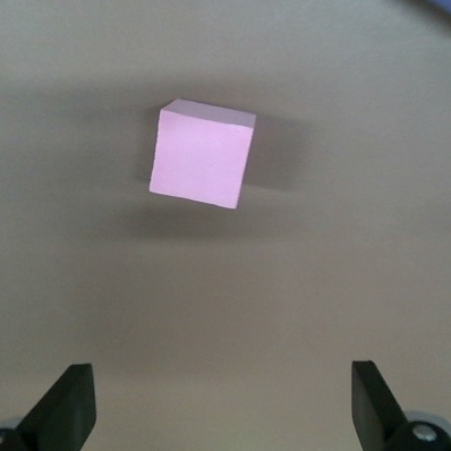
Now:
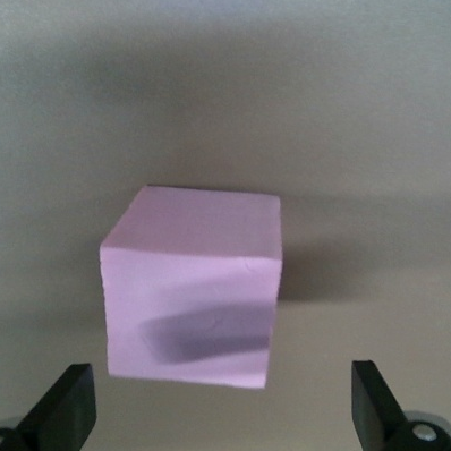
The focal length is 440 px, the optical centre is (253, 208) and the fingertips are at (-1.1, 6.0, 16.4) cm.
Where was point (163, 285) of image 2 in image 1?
[189, 135]
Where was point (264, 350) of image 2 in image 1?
[237, 182]
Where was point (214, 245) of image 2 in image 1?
[218, 120]
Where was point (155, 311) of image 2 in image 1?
[182, 150]
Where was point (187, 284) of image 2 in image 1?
[202, 136]
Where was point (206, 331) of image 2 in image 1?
[208, 167]
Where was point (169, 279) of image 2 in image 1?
[192, 132]
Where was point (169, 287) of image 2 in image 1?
[192, 137]
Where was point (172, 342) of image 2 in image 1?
[188, 172]
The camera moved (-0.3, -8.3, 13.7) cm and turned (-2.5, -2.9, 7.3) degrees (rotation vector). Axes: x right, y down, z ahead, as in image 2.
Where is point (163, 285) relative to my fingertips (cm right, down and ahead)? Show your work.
Match in image 1: (189, 135)
Lens distortion: small
Corrected for the turn = (189, 135) rotated by (2.5, 2.9, -7.3) degrees = (201, 123)
Disparity in y = 123 - 285 = -162 px
Pixels from centre = 123 - 208 = -85 px
Depth = (focal length * move down - pixels from centre * move ahead) / disparity = (440 * (-8.3) - (-85) * 13.7) / (-162) = (-3652 - (-1164.5)) / (-162) = -2487.5 / (-162) = 15.4 cm
Right of the camera = (x - centre x) * depth / focal length = (163 - 253) * 15.4 / 440 = -3.1 cm
Down from the camera = (y - centre y) * depth / focal length = (285 - 208) * 15.4 / 440 = 2.7 cm
Offset = (right, down, depth) - fingertips = (-3.1, 2.7, 15.4) - (-1.1, 6.0, 16.4) = (-2.0, -3.3, -1.0) cm
Would the fingertips close on that exact spot? no
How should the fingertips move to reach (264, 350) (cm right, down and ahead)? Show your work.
Match in image 1: (237, 182)
Lens distortion: small
Corrected for the turn = (237, 182) rotated by (2.5, 2.9, -7.3) degrees = (255, 164)
Disparity in y = 164 - 350 = -186 px
Pixels from centre = 164 - 208 = -44 px
Depth = (focal length * move down - pixels from centre * move ahead) / disparity = (440 * (-8.3) - (-44) * 13.7) / (-186) = (-3652 - (-602.8)) / (-186) = -3049.2 / (-186) = 16.4 cm
Right of the camera = (x - centre x) * depth / focal length = (264 - 253) * 16.4 / 440 = 0.4 cm
Down from the camera = (y - centre y) * depth / focal length = (350 - 208) * 16.4 / 440 = 5.3 cm
Offset = (right, down, depth) - fingertips = (0.4, 5.3, 16.4) - (-1.1, 6.0, 16.4) = (1.5, -0.7, 0.0) cm
Would the fingertips close on that exact spot? yes
